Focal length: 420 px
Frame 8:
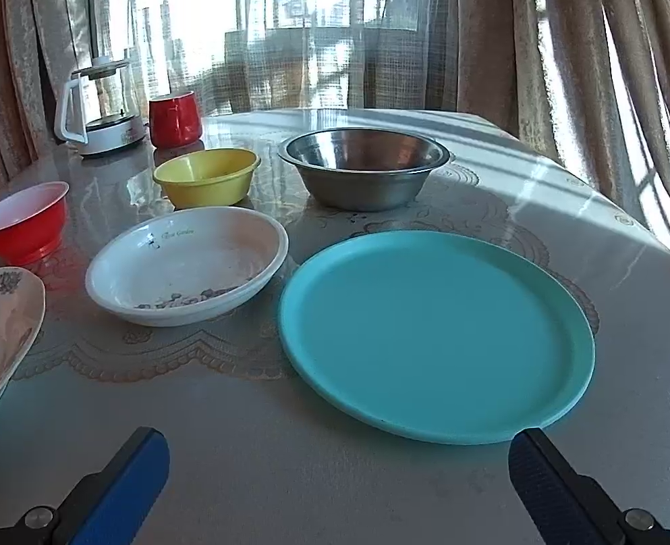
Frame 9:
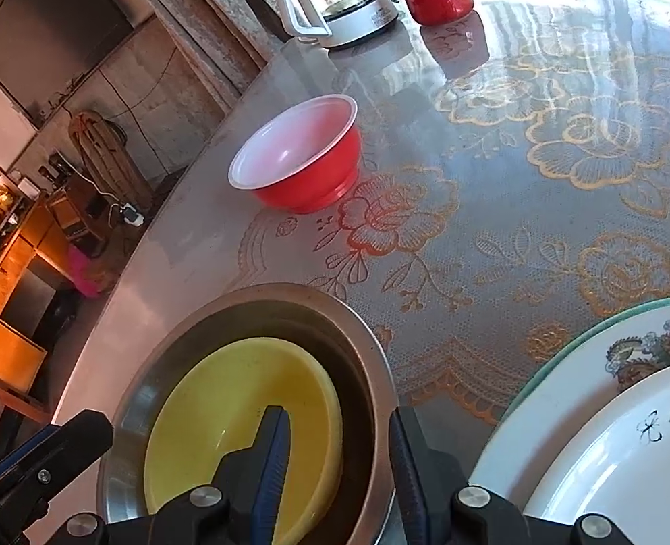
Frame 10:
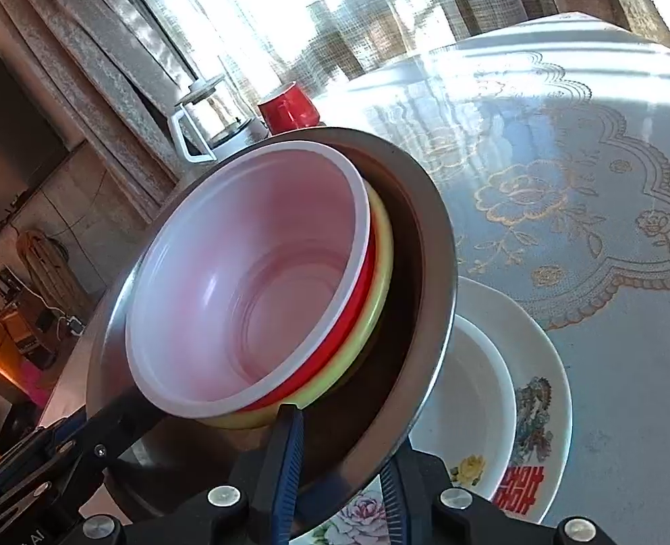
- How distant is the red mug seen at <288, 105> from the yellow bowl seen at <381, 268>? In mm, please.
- 597 mm.
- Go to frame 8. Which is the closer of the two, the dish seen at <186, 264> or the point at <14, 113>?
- The dish seen at <186, 264>.
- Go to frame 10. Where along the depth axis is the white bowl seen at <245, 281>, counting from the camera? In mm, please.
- 194 mm.
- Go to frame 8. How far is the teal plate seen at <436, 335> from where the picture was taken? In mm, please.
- 251 mm.
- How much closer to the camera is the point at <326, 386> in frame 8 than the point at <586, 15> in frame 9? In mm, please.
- 138 mm.
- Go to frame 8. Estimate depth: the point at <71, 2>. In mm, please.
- 785 mm.
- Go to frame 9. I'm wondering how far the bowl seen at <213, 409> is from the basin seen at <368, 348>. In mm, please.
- 104 mm.
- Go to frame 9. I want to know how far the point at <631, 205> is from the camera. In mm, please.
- 193 mm.
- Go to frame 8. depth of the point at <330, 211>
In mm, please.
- 405 mm.
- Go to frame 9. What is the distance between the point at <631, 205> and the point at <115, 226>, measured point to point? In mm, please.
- 2093 mm.
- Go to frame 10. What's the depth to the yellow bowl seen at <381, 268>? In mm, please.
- 130 mm.
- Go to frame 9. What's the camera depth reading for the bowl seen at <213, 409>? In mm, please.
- 208 mm.
